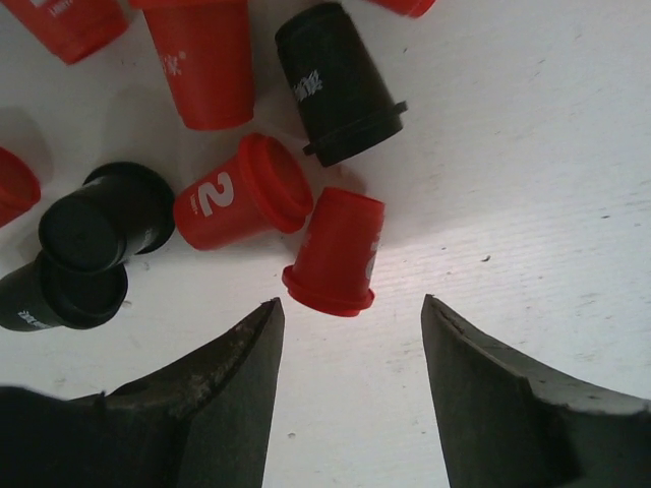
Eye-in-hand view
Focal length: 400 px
Need the farther of the spot at pixel (128, 264) and the spot at pixel (197, 232) from the camera.
[A] the spot at pixel (128, 264) [B] the spot at pixel (197, 232)
[A]
What distance separates the spot at pixel (170, 180) from the camera?
[A] 0.16 m [B] 0.08 m
[A]
need distance the spot at pixel (578, 122) to the spot at pixel (510, 269)
[A] 0.04 m [B] 0.06 m
[B]
